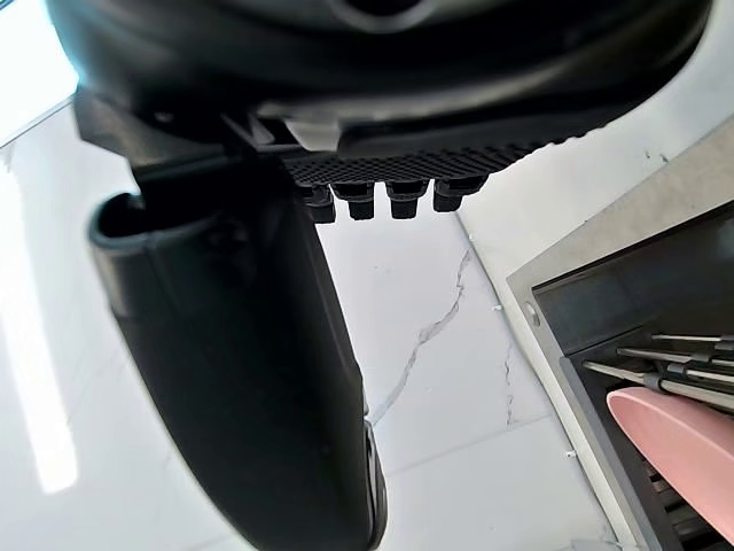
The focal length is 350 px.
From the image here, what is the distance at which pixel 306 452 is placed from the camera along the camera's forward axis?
61 mm

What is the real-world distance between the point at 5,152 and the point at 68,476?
67.8cm

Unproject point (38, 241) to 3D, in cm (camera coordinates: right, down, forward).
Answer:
(-65.3, -7.5, 67.2)

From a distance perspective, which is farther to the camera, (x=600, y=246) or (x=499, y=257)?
(x=499, y=257)

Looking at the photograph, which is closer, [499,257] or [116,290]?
[116,290]

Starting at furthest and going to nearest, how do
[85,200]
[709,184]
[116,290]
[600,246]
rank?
1. [85,200]
2. [600,246]
3. [709,184]
4. [116,290]

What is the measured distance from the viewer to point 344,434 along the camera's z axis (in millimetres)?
66

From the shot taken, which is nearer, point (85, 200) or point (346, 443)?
point (346, 443)

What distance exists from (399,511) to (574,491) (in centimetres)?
24.1

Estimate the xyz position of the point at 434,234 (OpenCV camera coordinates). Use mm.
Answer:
(96, -72, 547)

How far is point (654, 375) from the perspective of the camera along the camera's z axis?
0.23m

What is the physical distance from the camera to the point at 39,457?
61.3 centimetres

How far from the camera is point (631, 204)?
0.561ft

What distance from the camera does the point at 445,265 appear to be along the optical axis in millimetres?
537

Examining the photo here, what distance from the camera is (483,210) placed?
49.0cm

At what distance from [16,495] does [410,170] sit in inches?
37.39

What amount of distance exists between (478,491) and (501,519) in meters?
0.04

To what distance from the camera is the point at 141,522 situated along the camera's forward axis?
0.56 m

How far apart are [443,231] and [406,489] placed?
388 millimetres

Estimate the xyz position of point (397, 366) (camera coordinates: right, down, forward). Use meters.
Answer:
(0.037, 0.132, 0.530)

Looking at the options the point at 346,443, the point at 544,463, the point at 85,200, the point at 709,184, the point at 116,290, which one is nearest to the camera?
the point at 116,290

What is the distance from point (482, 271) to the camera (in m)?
0.53

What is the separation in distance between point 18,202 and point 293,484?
0.97 meters
